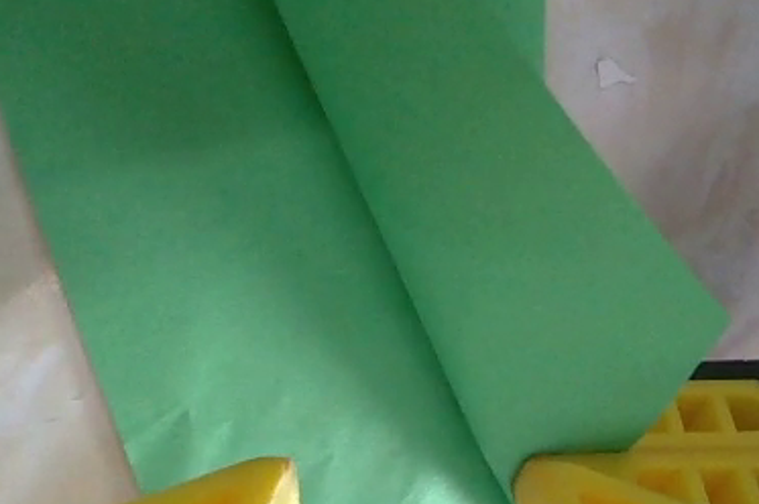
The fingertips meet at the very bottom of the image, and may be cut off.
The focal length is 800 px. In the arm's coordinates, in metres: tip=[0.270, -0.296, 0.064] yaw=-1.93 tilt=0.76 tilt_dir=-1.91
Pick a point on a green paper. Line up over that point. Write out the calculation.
Green paper: pixel (243, 311)
Spot straight below the gripper: (196, 326)
Gap right in the image ≈ 0.008 m
Gap up in the image ≈ -0.001 m
Image right, in the arm's axes = (cos(yaw), sin(yaw)) = (cos(-1.93), sin(-1.93)) = (-0.352, -0.936)
Image up, in the arm's axes = (-sin(yaw), cos(yaw)) = (0.936, -0.352)
Move = gap right * image right + gap up * image up = 0.008 * (-0.352, -0.936) + (-0.001) * (0.936, -0.352) = (-0.004, -0.007) m
New position = tip + move = (0.270, -0.296) + (-0.004, -0.007) = (0.266, -0.303) m
Length of the move = sqrt((-0.004)^2 + (-0.007)^2) = 0.008 m
Lined up to begin with (within 0.02 m)? 0.008 < 0.02, so yes
